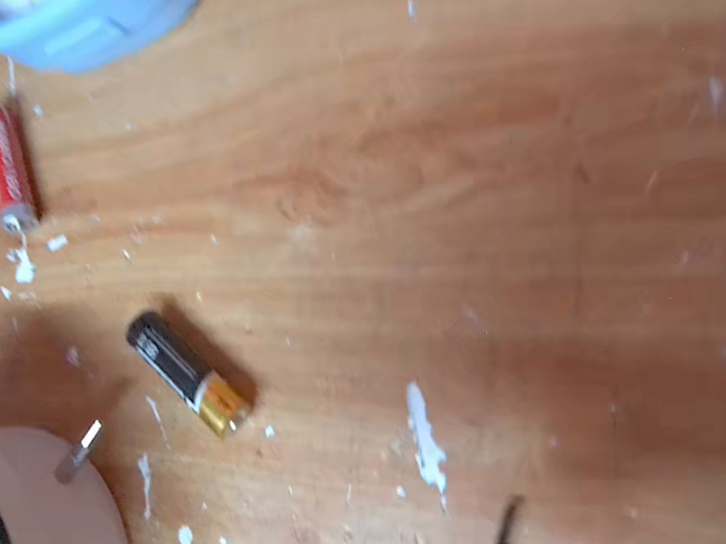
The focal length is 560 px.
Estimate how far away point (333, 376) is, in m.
0.17
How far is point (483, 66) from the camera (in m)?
0.15
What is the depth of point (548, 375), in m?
0.15
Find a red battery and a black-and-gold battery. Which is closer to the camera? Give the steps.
Red battery: at (2, 139), depth ≈ 22.3 cm
Black-and-gold battery: at (198, 383), depth ≈ 17.8 cm
Depths: 17.8 < 22.3
Answer: black-and-gold battery
